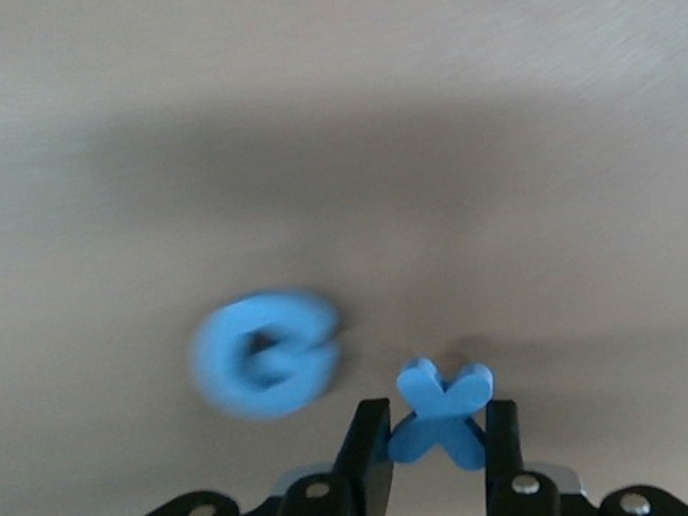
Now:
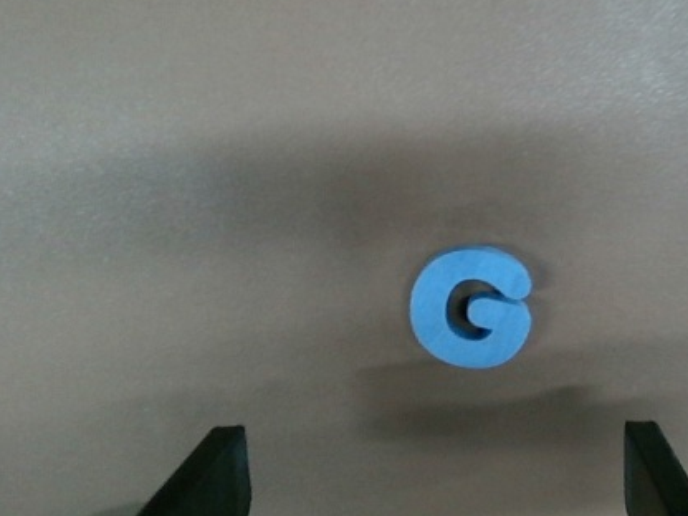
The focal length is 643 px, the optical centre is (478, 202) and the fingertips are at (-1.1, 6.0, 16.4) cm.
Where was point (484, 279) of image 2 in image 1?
[283, 324]
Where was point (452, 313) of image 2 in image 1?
[243, 362]
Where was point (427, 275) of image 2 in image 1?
[223, 319]
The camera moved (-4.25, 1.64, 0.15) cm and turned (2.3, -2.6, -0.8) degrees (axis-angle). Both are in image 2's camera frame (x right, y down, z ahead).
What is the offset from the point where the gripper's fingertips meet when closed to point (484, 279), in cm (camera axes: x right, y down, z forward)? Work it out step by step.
In image 1: (283, 324)
Lens distortion: small
Without the rotation = (283, 324) rotated by (-2.3, 2.6, 0.8) degrees = (311, 347)
Parallax in x = 311 - 484 = -173 px
Pixels from centre = 311 - 478 = -167 px
Depth = (focal length * move right - pixels from centre * move ahead) / parallax = (643 * (-4.25) - (-167) * 0.15) / (-173) = (-2732.75 - (-25.05)) / (-173) = -2707.7 / (-173) = 15.7 cm
Right of the camera = (x - centre x) * depth / focal length = (484 - 478) * 15.7 / 643 = 0.1 cm
Down from the camera = (y - centre y) * depth / focal length = (279 - 202) * 15.7 / 643 = 1.9 cm
Offset = (right, down, depth) - fingertips = (0.1, 1.9, 15.7) - (-1.1, 6.0, 16.4) = (1.2, -4.1, -0.7) cm
Between the fingers? no
